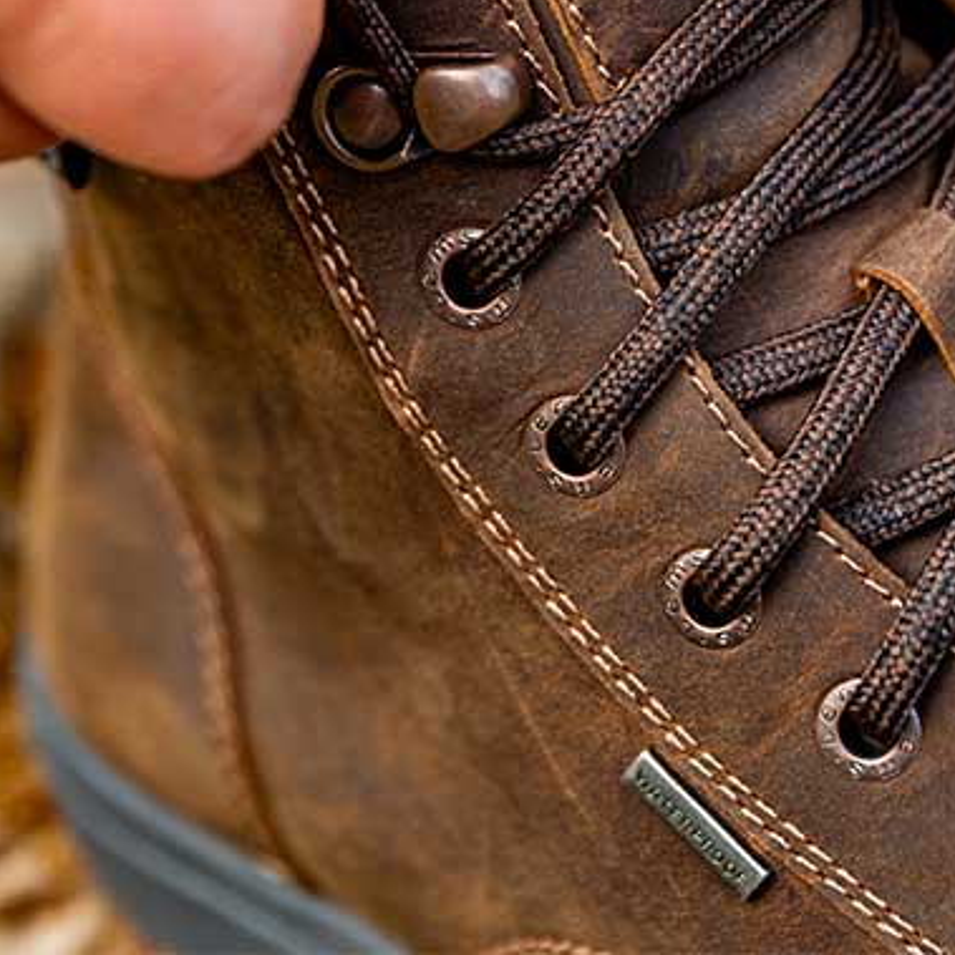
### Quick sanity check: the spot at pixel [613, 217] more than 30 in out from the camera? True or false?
False

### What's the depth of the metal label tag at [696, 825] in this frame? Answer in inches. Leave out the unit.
14.3

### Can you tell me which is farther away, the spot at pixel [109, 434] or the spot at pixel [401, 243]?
spot at pixel [109, 434]

